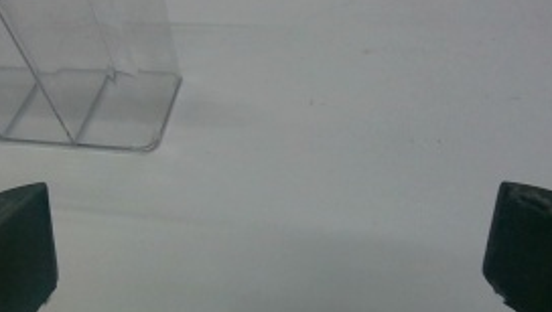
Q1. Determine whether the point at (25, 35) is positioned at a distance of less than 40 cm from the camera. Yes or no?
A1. yes

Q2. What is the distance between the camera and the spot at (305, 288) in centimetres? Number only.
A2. 16.8

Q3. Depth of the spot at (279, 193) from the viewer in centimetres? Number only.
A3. 19.7

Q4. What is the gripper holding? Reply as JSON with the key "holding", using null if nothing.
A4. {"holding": null}

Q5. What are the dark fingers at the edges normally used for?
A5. They are used to grip and hold objects.

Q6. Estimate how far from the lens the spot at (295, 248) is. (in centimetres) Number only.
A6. 18.0

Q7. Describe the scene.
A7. A plain, pale surface fills most of the view, with a few small specks on it. A clear, see-through object with divided sections stands at the upper left, partly out of frame. Two dark gripper fingers show at the lower left and right edges.

